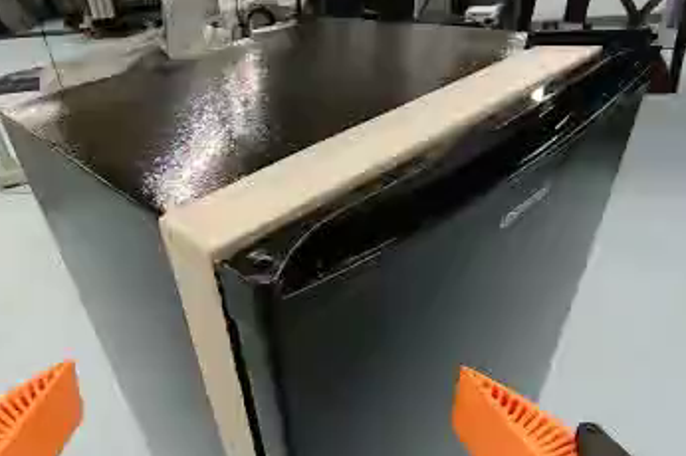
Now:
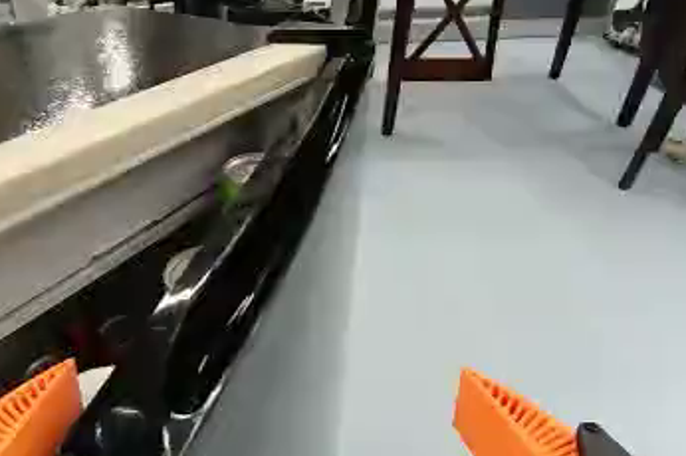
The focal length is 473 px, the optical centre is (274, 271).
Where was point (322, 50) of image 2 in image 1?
[600, 50]
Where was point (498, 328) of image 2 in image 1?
out of view
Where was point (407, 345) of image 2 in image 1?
[581, 383]
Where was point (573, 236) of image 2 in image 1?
out of view
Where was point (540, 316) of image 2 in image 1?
out of view
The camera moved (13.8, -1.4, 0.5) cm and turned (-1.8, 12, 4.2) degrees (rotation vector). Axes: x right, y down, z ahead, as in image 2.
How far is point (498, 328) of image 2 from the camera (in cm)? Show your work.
Match in image 1: out of view, so can't triangulate
Depth by eye: about 124.8 cm
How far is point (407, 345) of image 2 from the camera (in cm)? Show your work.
Match in image 1: (581, 383)
Lens distortion: small
Without the rotation = (581, 383) rotated by (1.8, -12, -4.2) degrees = (460, 340)
Parallax in x = 460 - 407 = 53 px
Pixels from centre = 460 - 274 = 186 px
Depth = (focal length * move right - pixels from centre * move ahead) / parallax = (473 * 13.8 - 186 * 0.5) / 53 = (6527.4 - 93) / 53 = 6434.4 / 53 = 121.4 cm
